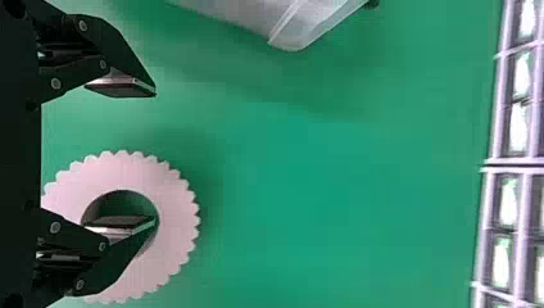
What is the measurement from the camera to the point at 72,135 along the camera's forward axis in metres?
0.225

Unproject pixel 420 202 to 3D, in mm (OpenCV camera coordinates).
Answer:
(189, 59, 355)

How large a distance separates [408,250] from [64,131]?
0.387 m

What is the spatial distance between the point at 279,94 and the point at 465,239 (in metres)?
0.329

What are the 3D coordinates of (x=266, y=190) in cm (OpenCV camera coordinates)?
(-0.7, 3.5, 28.2)

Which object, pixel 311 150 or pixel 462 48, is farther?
pixel 462 48

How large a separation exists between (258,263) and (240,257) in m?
0.020

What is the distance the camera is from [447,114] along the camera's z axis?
37.6 cm

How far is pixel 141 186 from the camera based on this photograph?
21.4 centimetres

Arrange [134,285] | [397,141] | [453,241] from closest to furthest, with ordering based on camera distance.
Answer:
[134,285]
[397,141]
[453,241]

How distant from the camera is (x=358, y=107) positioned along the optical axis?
1.068 feet

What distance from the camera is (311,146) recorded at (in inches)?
11.90

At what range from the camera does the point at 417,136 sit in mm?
357

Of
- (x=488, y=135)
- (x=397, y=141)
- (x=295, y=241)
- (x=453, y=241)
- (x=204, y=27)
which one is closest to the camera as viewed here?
(x=204, y=27)

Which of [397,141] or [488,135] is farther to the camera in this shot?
[488,135]

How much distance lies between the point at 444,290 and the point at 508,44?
0.363 metres

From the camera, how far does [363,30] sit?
332 millimetres

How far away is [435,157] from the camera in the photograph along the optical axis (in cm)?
36.6

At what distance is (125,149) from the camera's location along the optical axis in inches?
9.36

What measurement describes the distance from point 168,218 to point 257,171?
0.097m

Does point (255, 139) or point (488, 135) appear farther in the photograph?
point (488, 135)

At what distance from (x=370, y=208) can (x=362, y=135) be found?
8.7 cm

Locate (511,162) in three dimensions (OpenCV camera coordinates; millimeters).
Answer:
(319, 8, 368)
